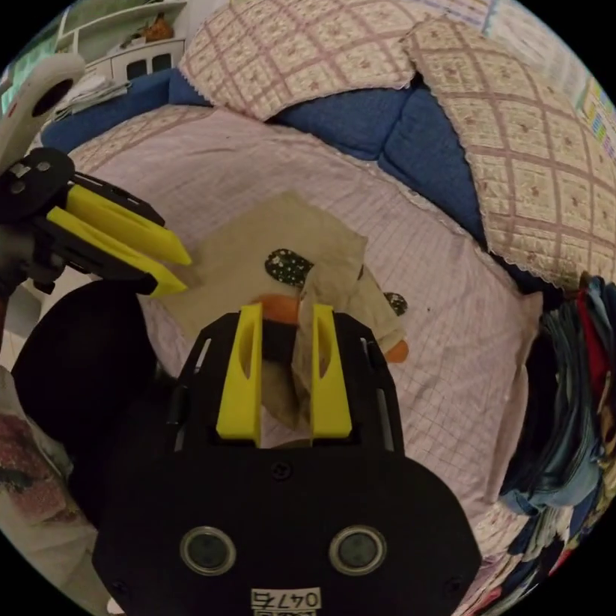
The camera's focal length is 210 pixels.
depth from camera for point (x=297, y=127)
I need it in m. Its depth is about 0.514 meters.
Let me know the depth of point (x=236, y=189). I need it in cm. About 34.1 centimeters from the camera.
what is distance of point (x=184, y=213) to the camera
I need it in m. It's 0.293 meters away.
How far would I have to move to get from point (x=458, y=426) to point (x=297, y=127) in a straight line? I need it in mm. 835 millimeters or so.
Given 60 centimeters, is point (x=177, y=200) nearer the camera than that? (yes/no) yes
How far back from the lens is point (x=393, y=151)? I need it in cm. Around 46.8 centimeters.
